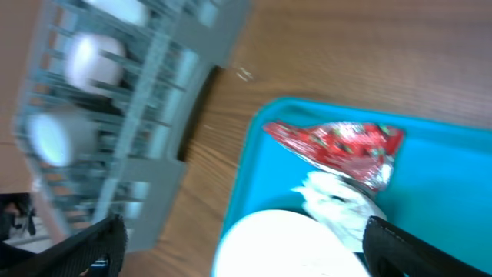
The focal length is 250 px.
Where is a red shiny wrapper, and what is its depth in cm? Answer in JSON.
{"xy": [349, 148], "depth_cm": 23.5}
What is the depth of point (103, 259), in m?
0.081
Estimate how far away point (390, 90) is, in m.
0.239
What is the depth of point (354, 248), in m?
0.213
